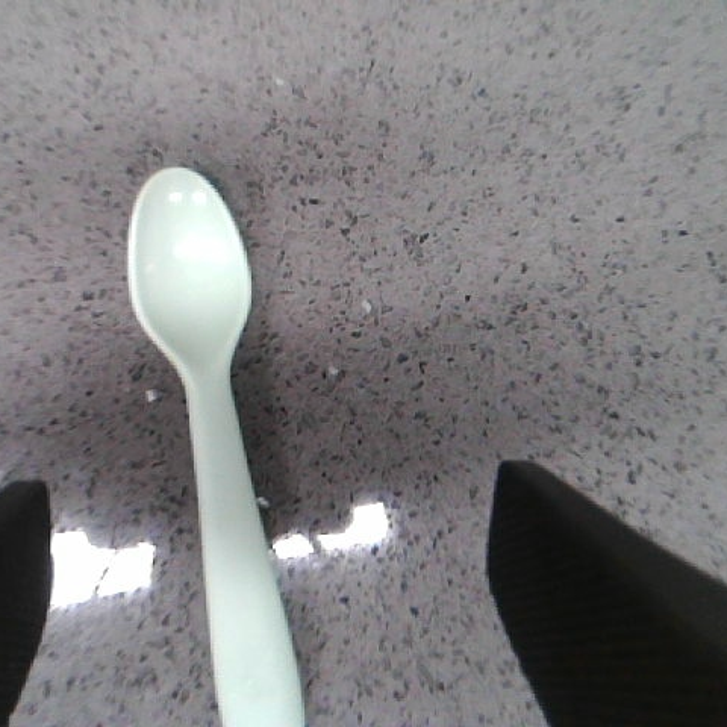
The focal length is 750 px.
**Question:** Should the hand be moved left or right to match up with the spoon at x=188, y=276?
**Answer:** Left

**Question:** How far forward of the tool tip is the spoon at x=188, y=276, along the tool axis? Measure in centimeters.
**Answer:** 9.0 cm

